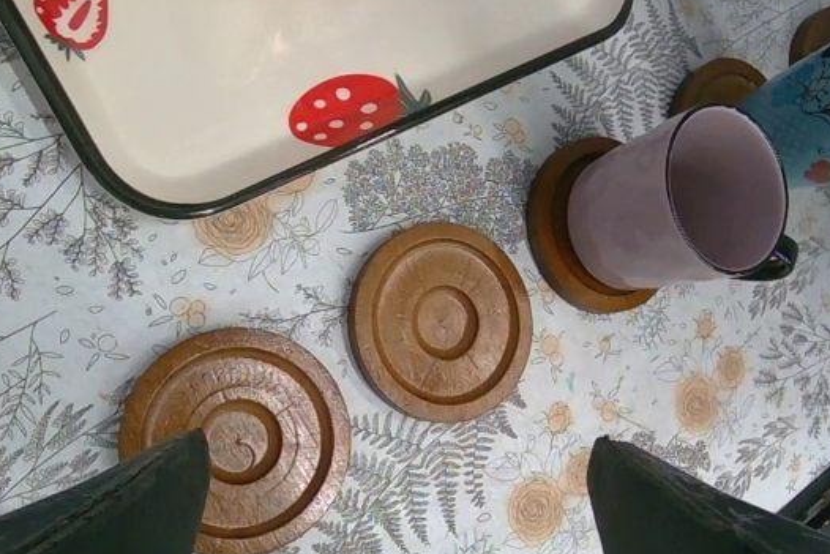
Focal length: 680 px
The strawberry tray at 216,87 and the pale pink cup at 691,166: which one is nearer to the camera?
the strawberry tray
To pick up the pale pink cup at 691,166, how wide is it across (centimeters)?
I'd say 11.3 centimeters.
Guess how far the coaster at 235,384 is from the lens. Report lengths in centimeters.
That's 32.5 centimeters.
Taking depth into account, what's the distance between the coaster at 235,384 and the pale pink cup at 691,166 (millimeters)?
roughly 279 millimeters
